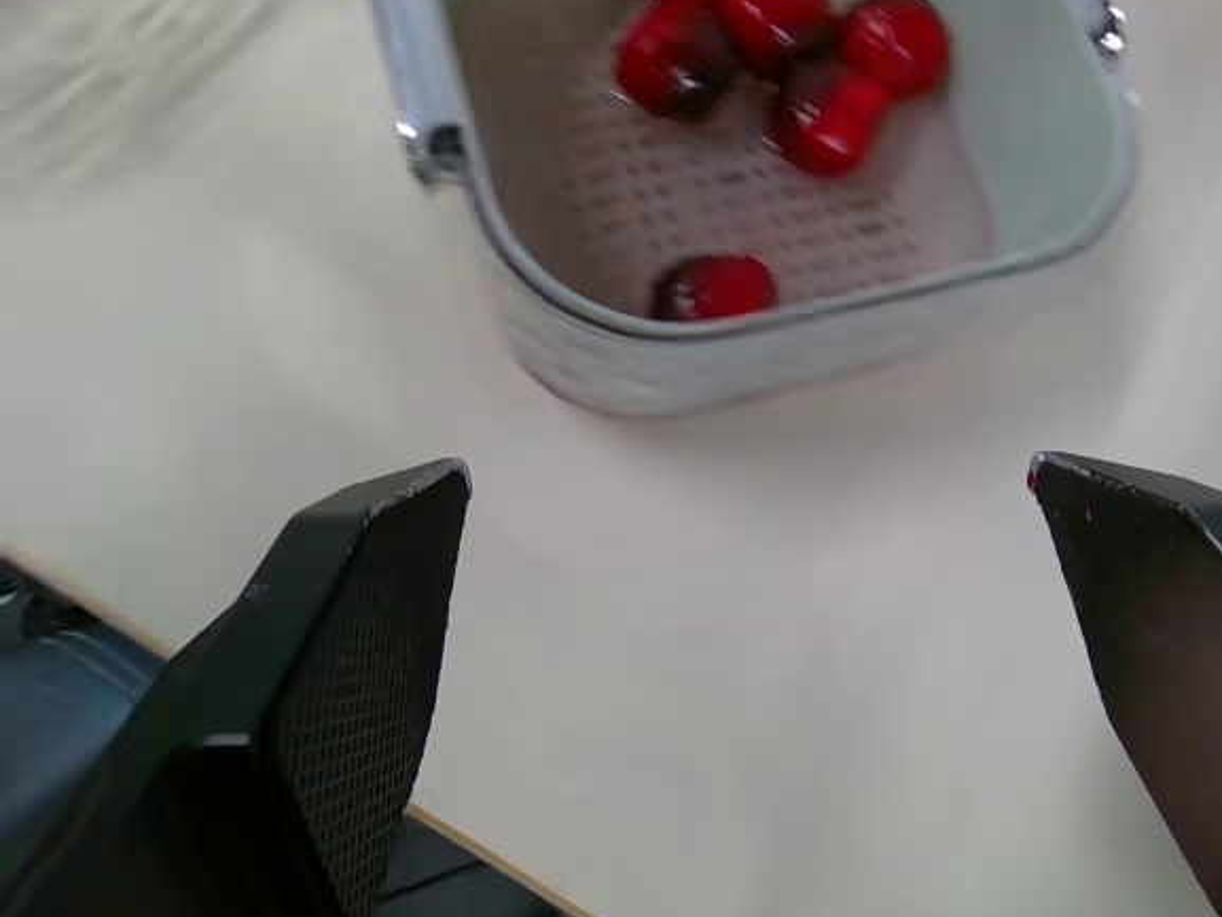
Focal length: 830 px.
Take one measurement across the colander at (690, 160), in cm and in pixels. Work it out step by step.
Physical span ≈ 14.8 cm
Endpoints: (409, 160), (1131, 160)
Span in pixels = 1131 − 409 = 722 px
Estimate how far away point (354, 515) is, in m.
0.072
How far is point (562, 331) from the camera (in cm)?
15.8
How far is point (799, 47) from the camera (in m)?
0.217
